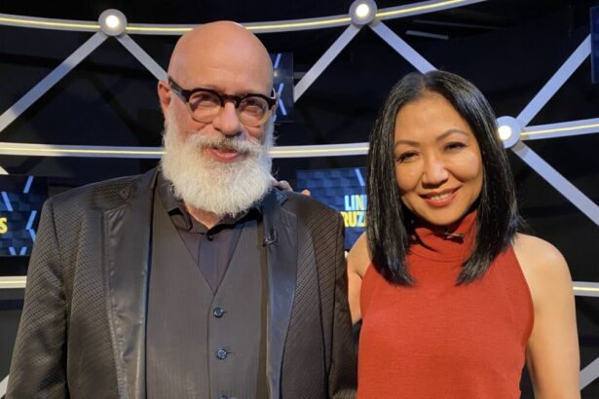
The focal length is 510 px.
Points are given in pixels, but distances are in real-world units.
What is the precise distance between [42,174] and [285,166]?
5.28 feet

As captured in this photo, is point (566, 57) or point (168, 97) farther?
point (566, 57)

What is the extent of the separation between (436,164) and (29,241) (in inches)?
109

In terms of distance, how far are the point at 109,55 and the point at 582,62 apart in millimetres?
3036

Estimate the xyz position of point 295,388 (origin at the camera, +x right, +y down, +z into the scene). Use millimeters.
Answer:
(-9, 437, 1186)

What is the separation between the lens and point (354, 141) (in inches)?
141

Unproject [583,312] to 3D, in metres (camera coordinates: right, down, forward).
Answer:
(1.64, 0.65, 2.96)

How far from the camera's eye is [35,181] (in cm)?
318

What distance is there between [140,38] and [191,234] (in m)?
2.85

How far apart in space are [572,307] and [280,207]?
2.52 ft

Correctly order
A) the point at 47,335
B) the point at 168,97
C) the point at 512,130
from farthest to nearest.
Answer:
the point at 512,130
the point at 168,97
the point at 47,335

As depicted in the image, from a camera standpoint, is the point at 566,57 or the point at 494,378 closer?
the point at 494,378

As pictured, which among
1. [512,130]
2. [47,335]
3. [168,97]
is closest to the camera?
[47,335]

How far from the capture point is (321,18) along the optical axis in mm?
3463

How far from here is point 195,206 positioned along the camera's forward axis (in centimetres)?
130

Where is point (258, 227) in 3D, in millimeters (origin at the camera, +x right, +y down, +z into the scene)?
(-107, 73, 1350)

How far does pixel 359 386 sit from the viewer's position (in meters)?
1.30

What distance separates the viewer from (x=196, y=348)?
3.83ft

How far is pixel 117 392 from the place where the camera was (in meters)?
1.10

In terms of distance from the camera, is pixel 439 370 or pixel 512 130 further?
pixel 512 130

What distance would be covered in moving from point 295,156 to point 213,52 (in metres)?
2.12

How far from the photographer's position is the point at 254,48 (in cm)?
131

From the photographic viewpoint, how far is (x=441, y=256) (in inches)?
52.3
